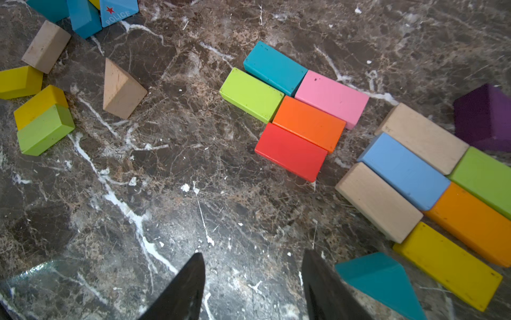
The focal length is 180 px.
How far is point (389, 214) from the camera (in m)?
0.144
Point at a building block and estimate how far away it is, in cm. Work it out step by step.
Location: (301, 122)
Edges: (278, 108), (339, 138)
Size in pixels = √((339 − 278)² + (138 − 108)²) = 68 px
Real size ≈ 6.0 cm
Depth = focal length × real size / size in pixels = 180 × 6.0 / 68 = 15.9 cm
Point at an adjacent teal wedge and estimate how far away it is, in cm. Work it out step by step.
Location: (378, 279)
Edges: (376, 300), (398, 262)
Size in pixels = √((398 − 376)² + (300 − 262)²) = 44 px
Real size ≈ 2.9 cm
Depth = focal length × real size / size in pixels = 180 × 2.9 / 44 = 11.9 cm
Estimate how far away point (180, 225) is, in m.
0.183
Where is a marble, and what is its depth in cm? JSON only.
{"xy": [193, 194], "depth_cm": 18.6}
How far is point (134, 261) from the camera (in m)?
0.185
